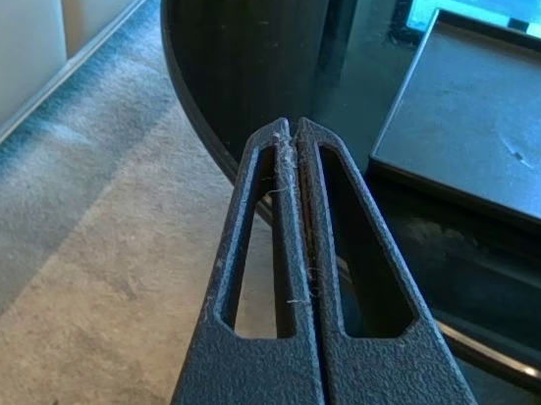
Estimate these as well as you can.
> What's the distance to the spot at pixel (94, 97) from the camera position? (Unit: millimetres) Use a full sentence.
The spot at pixel (94, 97) sits 1200 millimetres from the camera.
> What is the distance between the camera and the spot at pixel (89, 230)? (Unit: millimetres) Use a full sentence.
The estimated depth of the spot at pixel (89, 230) from the camera is 999 millimetres.
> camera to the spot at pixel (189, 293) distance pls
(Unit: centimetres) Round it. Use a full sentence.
The range from the camera to the spot at pixel (189, 293) is 94 centimetres.
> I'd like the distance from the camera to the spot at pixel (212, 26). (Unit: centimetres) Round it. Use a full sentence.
From the lens, the spot at pixel (212, 26) is about 63 centimetres away.
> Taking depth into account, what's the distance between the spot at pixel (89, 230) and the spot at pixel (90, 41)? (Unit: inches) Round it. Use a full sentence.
The spot at pixel (89, 230) and the spot at pixel (90, 41) are 13 inches apart.
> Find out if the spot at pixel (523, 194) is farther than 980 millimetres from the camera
No.
